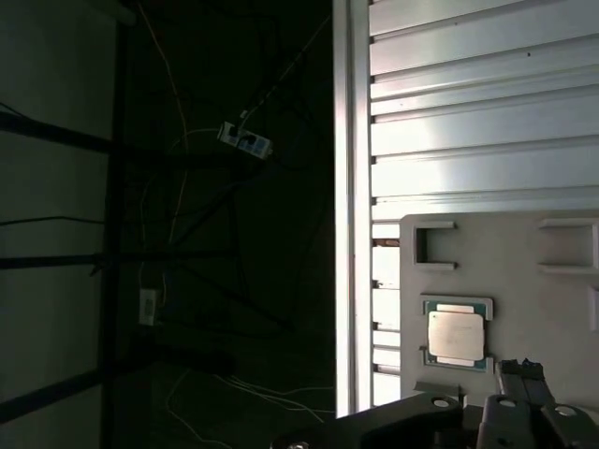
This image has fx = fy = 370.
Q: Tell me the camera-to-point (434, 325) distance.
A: Close to 0.9 feet.
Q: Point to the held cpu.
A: I can't find the held cpu in this picture.
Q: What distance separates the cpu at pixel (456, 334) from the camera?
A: The depth is 0.9 feet.
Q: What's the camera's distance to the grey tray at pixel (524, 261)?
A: The depth is 0.9 feet.
